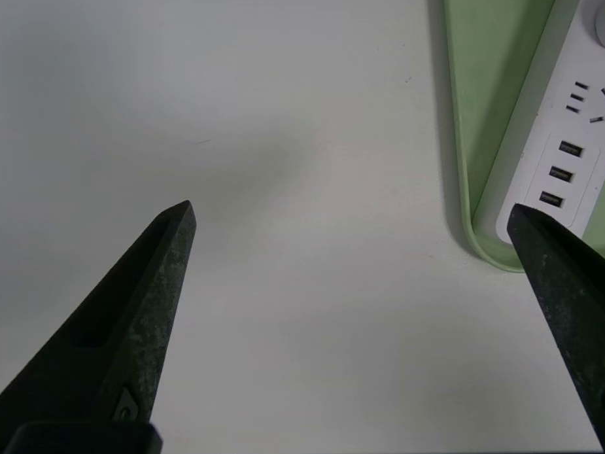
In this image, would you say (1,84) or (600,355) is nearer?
(600,355)

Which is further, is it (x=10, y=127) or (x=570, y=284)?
(x=10, y=127)

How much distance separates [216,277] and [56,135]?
0.124m

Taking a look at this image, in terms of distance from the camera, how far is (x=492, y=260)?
0.237 m

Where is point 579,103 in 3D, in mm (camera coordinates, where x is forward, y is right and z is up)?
(212, 145, 64)

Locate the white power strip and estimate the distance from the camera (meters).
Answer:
(564, 143), 0.214 meters

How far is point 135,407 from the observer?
81 mm

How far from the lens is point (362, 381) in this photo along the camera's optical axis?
255 millimetres

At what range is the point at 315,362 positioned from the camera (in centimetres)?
25.5

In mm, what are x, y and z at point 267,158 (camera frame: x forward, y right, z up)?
(248, -20, 40)

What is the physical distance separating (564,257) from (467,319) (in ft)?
0.555

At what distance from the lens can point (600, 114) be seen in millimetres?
213

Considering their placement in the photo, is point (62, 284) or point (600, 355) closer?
point (600, 355)

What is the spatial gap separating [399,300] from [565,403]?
12.6 centimetres

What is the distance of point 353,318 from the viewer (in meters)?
0.253

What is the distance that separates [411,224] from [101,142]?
7.40 inches

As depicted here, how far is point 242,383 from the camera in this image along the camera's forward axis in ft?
0.840

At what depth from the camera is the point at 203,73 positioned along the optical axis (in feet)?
0.807
